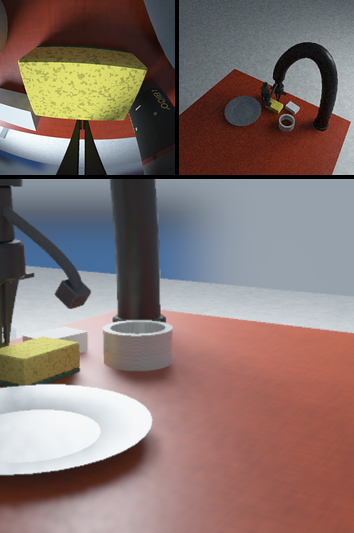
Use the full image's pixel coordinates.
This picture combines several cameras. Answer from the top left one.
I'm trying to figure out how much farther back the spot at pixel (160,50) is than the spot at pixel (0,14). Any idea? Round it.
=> about 4 centimeters
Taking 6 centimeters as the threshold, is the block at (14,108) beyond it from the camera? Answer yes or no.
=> yes
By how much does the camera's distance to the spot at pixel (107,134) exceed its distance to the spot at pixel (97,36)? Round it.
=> about 11 centimeters
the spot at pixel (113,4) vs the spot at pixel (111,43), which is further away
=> the spot at pixel (111,43)
